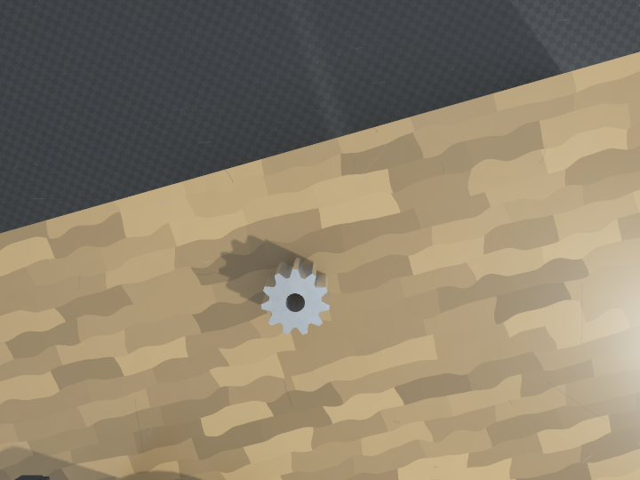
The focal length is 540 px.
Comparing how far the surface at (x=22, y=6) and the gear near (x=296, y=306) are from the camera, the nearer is the gear near (x=296, y=306).
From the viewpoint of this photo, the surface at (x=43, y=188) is 1.040 m away.
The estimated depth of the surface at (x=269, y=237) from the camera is 0.226 m.
